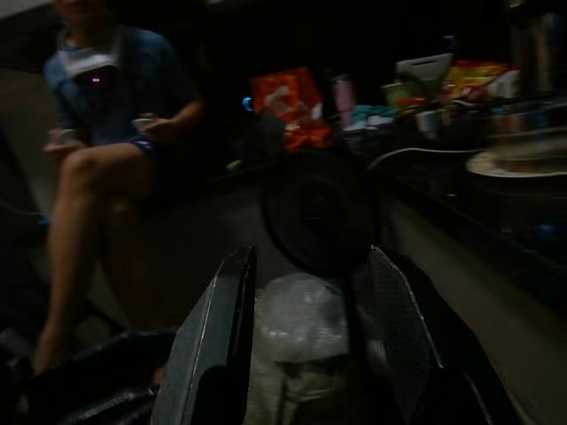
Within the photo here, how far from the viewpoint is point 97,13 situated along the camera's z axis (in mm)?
1178

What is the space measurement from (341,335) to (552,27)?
77.3 cm

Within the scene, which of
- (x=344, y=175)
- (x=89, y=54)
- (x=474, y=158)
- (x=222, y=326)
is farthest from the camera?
(x=89, y=54)

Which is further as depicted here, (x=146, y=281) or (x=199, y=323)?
(x=146, y=281)

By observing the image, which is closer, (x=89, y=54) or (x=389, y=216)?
(x=389, y=216)

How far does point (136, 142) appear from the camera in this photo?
110.2 cm

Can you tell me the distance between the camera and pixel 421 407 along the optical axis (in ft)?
0.23

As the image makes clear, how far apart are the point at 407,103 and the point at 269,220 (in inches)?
28.29

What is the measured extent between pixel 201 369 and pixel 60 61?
4.828ft

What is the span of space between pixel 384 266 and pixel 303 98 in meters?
1.42

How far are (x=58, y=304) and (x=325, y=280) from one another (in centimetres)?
70.4

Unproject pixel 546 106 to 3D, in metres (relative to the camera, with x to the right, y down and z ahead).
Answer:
(0.301, -0.111, 0.412)

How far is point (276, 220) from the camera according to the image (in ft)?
3.12

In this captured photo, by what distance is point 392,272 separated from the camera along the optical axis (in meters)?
0.09

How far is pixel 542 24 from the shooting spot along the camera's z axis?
0.64 metres

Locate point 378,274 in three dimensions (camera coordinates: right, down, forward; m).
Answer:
(0.027, 0.020, 0.101)

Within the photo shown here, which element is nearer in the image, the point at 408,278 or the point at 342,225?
the point at 408,278

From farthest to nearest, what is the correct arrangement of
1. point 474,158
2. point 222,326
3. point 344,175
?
point 344,175
point 474,158
point 222,326

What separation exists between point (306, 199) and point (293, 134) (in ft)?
1.70

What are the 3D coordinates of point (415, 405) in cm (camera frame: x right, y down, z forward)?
(2.7, 4.0, 7.1)

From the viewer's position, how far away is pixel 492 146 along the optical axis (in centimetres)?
47.7

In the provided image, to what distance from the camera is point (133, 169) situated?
1020 millimetres

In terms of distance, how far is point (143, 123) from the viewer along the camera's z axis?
115.7cm
